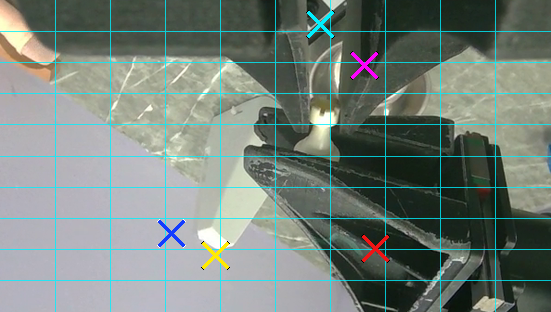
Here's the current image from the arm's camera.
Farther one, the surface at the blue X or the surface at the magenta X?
The surface at the blue X.
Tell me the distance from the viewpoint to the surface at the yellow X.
71.3 cm.
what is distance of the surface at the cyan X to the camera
44.3 cm.
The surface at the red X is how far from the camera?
14.9 cm.
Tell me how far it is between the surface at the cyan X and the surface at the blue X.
42.0 cm.
